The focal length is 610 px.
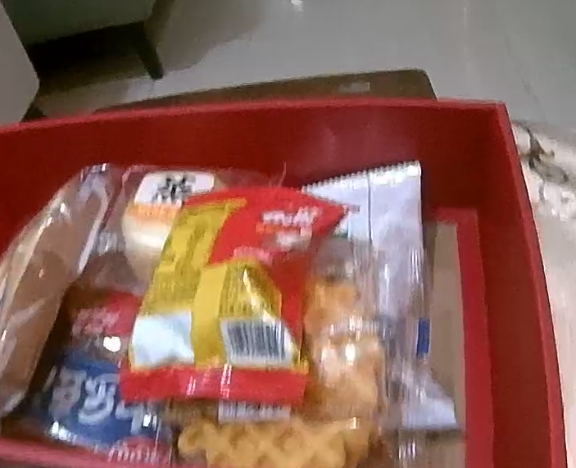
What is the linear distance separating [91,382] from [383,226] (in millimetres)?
142

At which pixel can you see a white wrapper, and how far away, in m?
[387,202], 0.282 m

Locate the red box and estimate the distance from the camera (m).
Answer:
(532, 302), 0.195 m

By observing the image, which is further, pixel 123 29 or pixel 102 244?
pixel 123 29

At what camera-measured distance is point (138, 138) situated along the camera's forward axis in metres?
0.303

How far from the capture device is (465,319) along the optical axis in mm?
268

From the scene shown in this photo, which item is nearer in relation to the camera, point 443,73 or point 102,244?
point 102,244

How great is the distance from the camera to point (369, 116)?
282mm

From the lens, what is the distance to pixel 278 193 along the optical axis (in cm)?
24.5

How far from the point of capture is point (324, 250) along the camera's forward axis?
0.809ft

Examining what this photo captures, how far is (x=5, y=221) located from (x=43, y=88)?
2.501 feet

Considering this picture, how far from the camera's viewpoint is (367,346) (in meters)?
0.203

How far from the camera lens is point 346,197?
29.0 centimetres

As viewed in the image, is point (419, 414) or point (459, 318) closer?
point (419, 414)

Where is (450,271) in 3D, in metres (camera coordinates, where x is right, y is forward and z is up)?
(0.078, 0.288, -0.016)

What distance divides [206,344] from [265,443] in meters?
0.039

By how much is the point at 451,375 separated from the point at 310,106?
13.5 centimetres

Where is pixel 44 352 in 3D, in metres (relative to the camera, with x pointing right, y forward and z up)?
(-0.102, 0.240, -0.049)

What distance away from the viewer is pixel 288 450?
0.191m
